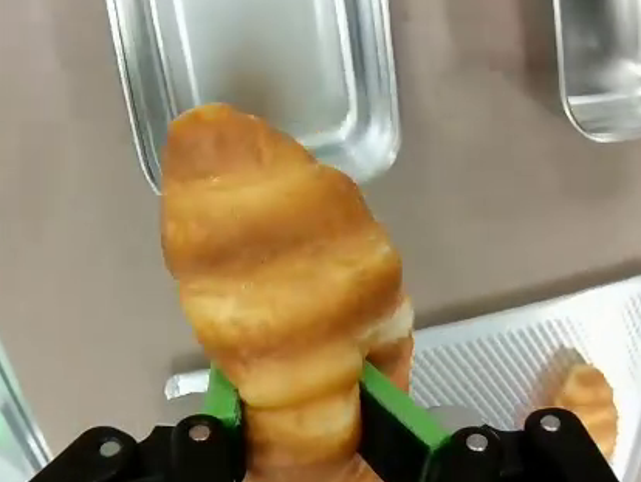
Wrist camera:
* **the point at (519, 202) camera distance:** 35.4 cm
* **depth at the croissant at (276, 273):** 11.1 cm
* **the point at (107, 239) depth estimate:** 32.4 cm
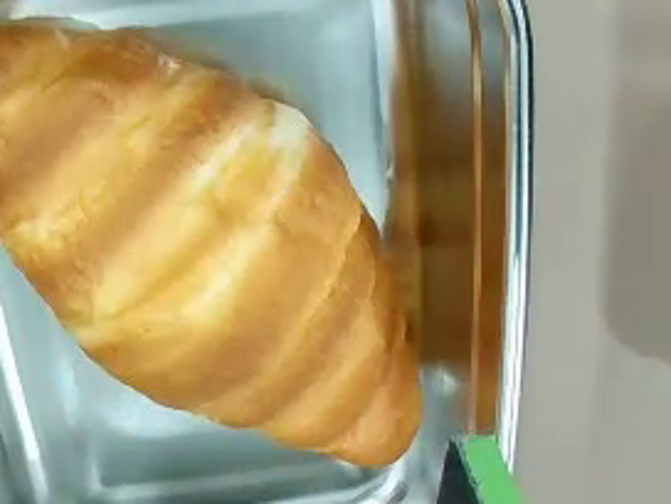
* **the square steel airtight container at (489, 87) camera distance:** 16.8 cm
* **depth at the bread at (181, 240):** 16.7 cm
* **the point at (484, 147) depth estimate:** 17.7 cm
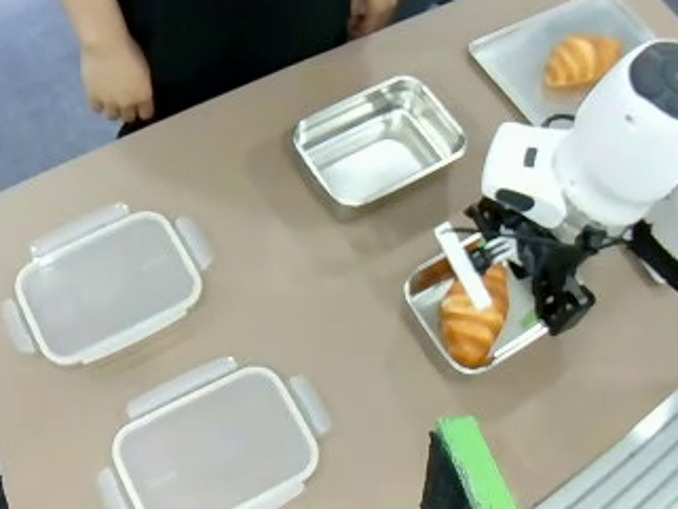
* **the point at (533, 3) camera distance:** 108.6 cm
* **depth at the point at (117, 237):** 81.9 cm
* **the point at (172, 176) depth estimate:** 87.0 cm
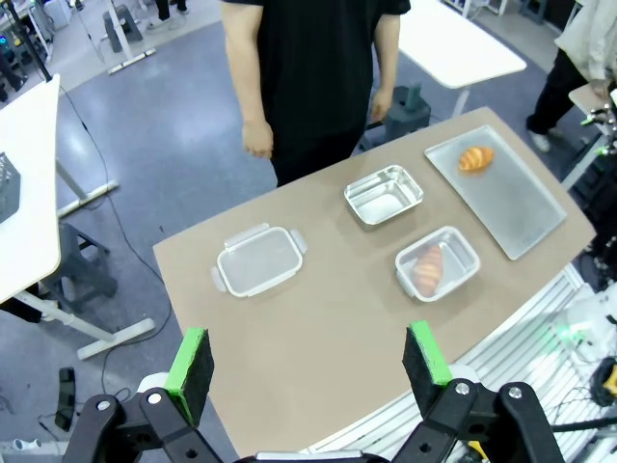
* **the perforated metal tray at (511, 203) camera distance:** 90.2 cm
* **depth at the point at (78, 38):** 322.1 cm
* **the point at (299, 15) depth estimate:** 63.4 cm
